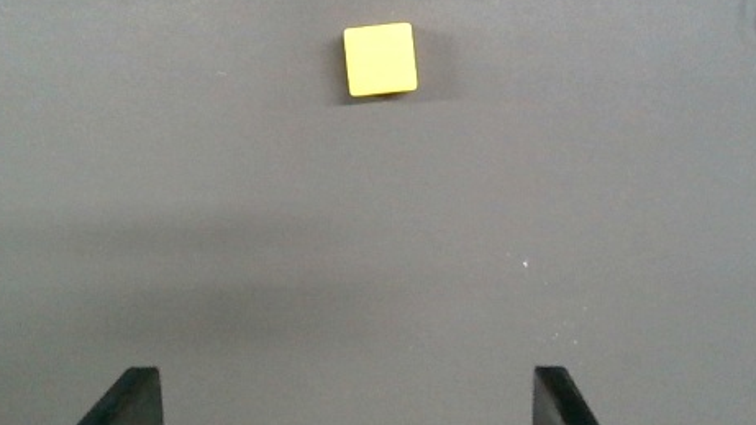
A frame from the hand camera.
**From this photo, how wide is the block? Use millimeters. Just the number.**
51

